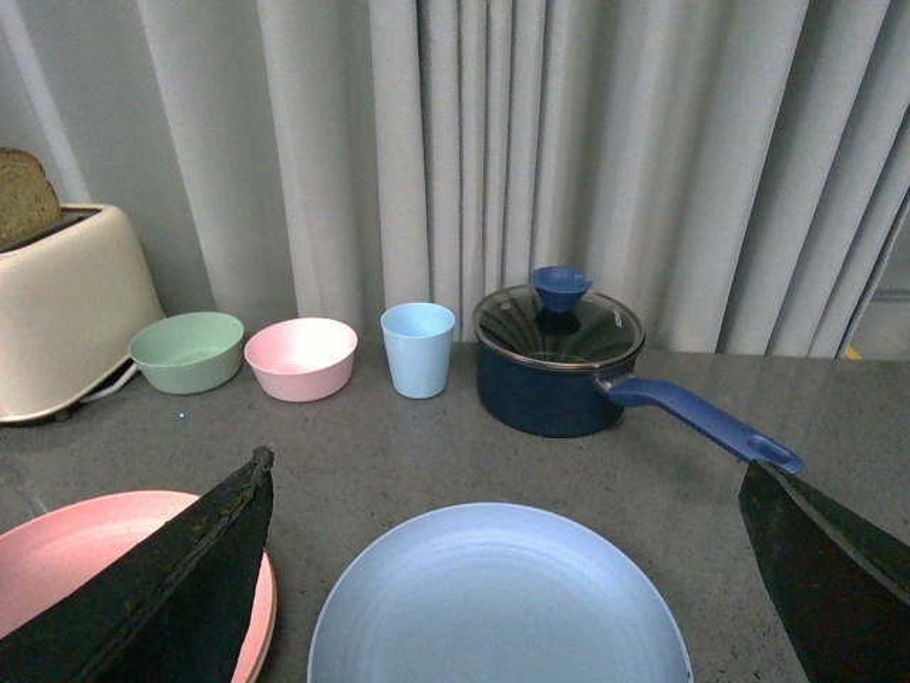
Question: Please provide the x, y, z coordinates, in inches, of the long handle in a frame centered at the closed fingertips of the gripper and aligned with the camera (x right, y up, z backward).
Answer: (5.4, -0.5, -14.5)

